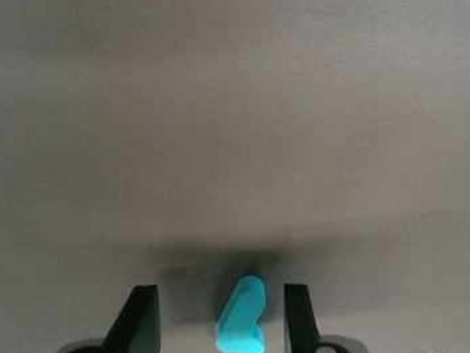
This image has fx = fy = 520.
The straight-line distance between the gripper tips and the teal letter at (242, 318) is 0.9 cm.
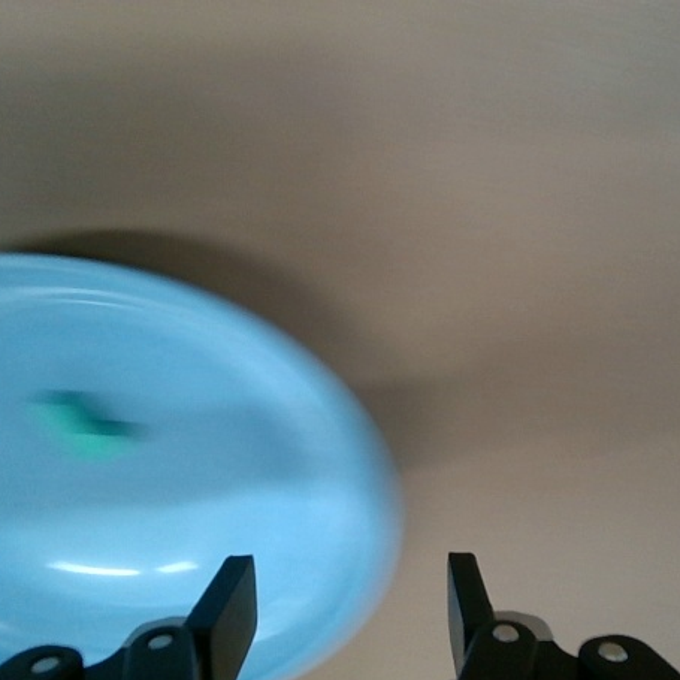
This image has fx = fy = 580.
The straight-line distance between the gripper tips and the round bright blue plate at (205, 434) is 7.3 cm.
